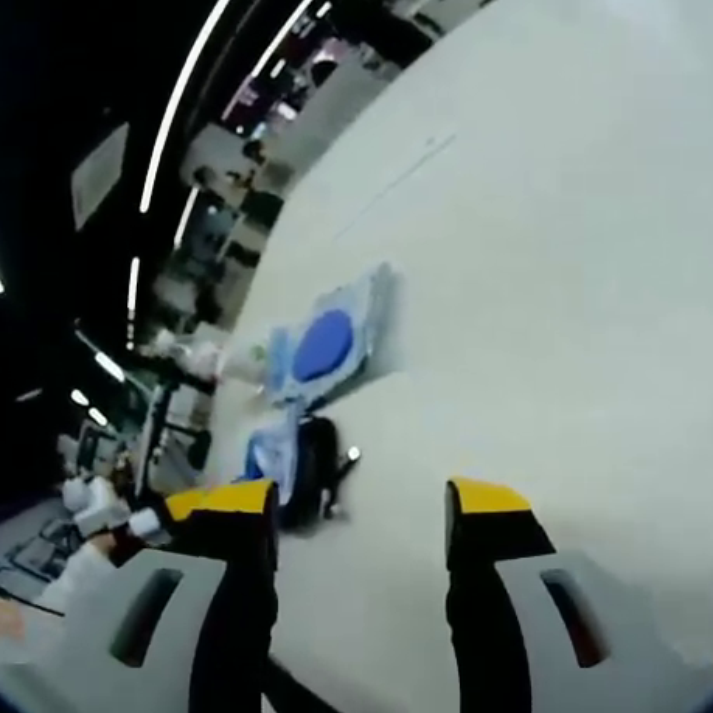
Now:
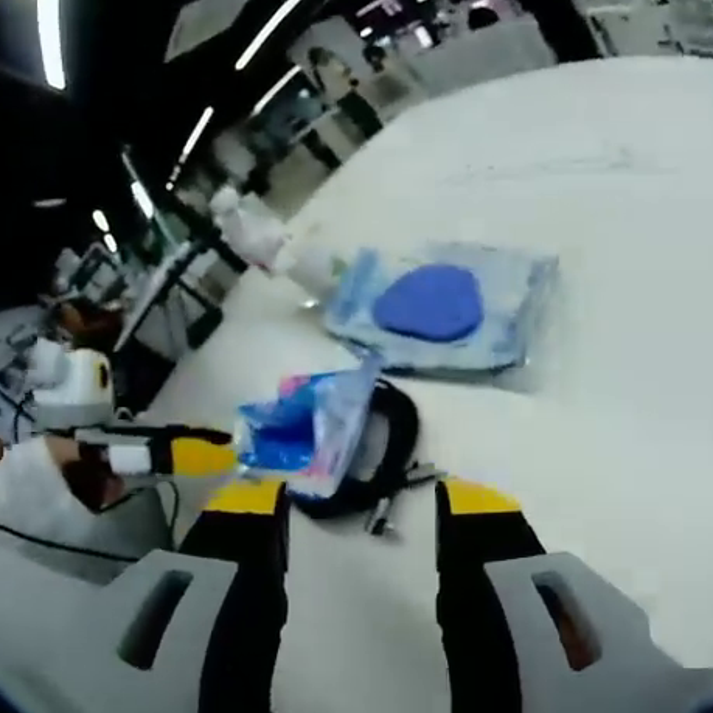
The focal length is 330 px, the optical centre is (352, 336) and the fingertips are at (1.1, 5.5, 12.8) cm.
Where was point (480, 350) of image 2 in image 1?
[352, 360]
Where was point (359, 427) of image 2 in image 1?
[291, 450]
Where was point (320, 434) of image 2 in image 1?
[269, 465]
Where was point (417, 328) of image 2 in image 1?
[318, 369]
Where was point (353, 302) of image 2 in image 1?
[280, 373]
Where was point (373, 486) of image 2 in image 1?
[314, 485]
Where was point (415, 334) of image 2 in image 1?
[319, 374]
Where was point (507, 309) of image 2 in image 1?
[361, 321]
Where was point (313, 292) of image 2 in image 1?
[253, 381]
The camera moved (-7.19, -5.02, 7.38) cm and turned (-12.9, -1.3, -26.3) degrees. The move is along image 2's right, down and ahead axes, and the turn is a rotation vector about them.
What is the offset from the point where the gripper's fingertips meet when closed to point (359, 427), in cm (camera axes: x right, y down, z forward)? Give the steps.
Match in image 1: (291, 450)
Lens distortion: small
With the camera's turn undone = (291, 450) rotated by (12.9, 1.3, 26.3) degrees = (275, 339)
Parallax in y = 339 - 427 = -88 px
Pixels from centre = 339 - 336 = 3 px
Depth = (focal length * move down - pixels from centre * move ahead) / parallax = (330 * (-5.02) - 3 * 7.38) / (-88) = (-1656.6 - 22.14) / (-88) = -1678.74 / (-88) = 19.1 cm
Right of the camera = (x - centre x) * depth / focal length = (359 - 352) * 19.1 / 330 = 0.4 cm
Down from the camera = (y - centre y) * depth / focal length = (427 - 336) * 19.1 / 330 = 5.3 cm
From the fingertips = (right, down, depth) - fingertips = (0.4, 5.3, 19.1) - (1.1, 5.5, 12.8) = (-0.7, -0.2, 6.3) cm
Is that point where the fingertips would close? no
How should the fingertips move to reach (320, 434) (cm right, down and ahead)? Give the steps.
Match in image 1: (269, 465)
Lens distortion: small
With the camera's turn undone = (269, 465) rotated by (12.9, 1.3, 26.3) degrees = (251, 342)
Parallax in y = 342 - 434 = -92 px
Pixels from centre = 342 - 336 = 6 px
Depth = (focal length * move down - pixels from centre * move ahead) / parallax = (330 * (-5.02) - 6 * 7.38) / (-92) = (-1656.6 - 44.28) / (-92) = -1700.88 / (-92) = 18.5 cm
Right of the camera ~ -1.8 cm
Down from the camera ~ 5.7 cm
From the fingertips = (right, down, depth) - fingertips = (-1.8, 5.7, 18.5) - (1.1, 5.5, 12.8) = (-2.9, 0.2, 5.7) cm
Is that point where the fingertips would close? no
